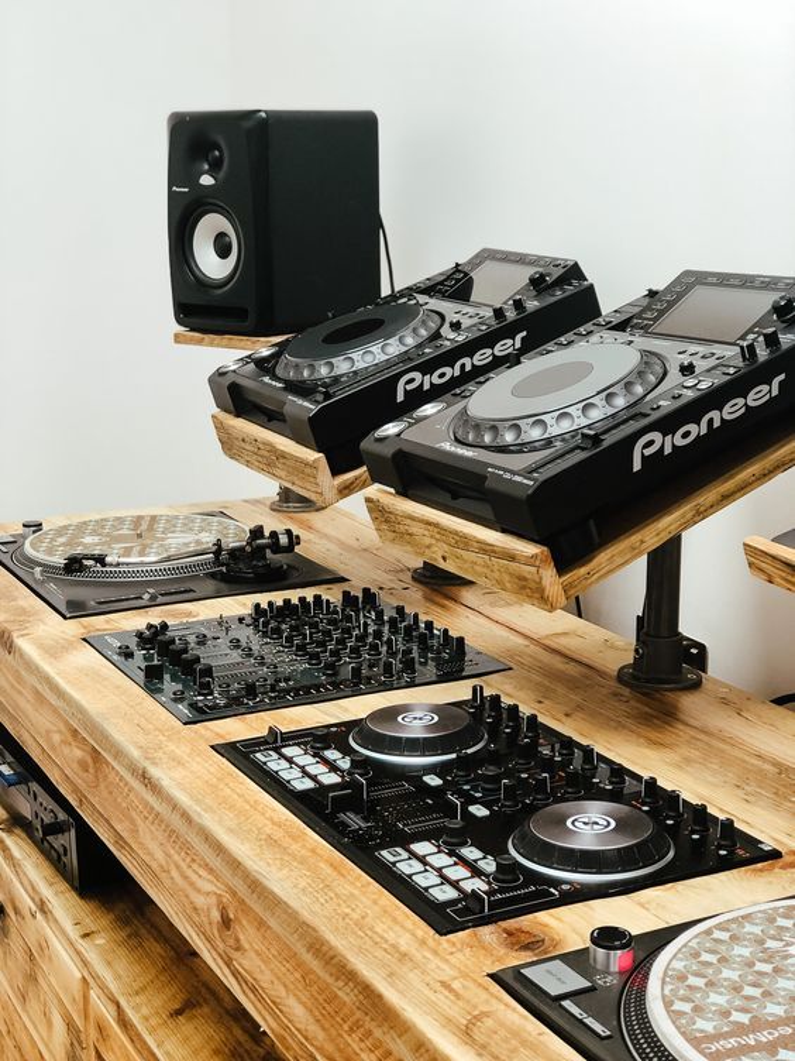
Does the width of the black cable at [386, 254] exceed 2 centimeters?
no
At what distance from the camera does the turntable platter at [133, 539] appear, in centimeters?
298.5 centimeters
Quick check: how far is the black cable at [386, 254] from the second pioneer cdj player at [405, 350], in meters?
0.700 meters
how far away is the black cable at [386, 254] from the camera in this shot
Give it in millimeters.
3350 millimeters
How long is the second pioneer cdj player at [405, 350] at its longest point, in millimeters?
453 millimeters
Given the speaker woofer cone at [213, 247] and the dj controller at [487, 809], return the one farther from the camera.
the speaker woofer cone
